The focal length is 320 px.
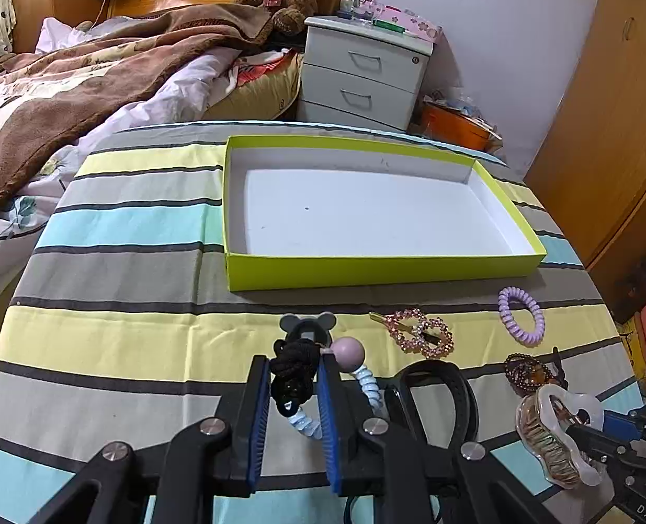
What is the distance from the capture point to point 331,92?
96.6cm

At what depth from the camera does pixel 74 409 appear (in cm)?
12.5

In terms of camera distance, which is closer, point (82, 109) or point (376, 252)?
point (376, 252)

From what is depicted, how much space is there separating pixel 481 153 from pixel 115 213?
493 mm

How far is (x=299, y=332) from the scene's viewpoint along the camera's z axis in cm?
12.5

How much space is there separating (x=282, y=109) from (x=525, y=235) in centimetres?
90.0

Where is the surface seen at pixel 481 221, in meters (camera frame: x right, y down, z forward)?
(0.167, -0.044, 0.309)

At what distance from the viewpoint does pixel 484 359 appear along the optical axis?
0.200 meters

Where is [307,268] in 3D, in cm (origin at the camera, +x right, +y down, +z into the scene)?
(-0.9, 0.4, 19.2)

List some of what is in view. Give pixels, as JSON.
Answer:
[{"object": "clamped hair tie", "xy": [294, 373]}]

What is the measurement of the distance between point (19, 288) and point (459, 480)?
0.916 ft

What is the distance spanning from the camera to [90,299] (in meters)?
0.171

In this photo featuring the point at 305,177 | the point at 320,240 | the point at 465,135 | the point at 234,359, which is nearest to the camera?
the point at 234,359

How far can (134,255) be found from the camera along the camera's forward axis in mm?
201

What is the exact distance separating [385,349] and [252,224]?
0.434 feet

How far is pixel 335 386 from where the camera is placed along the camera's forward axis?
94mm

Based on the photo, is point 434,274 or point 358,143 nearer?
point 434,274

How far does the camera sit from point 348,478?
2.42 inches
